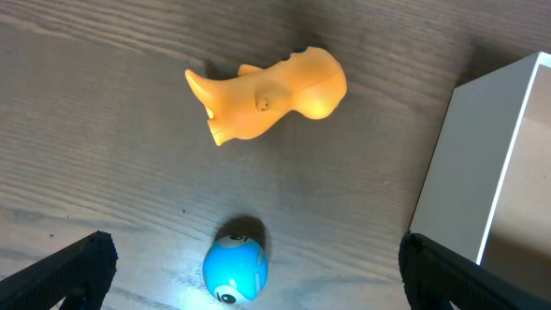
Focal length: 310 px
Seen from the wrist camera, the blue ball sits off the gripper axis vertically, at 5.2 in down.
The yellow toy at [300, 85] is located 7.8 in from the end effector's fingertips.
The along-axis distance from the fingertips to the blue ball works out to 4.4 in.
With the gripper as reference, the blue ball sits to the left.
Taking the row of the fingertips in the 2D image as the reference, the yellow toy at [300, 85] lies above it.
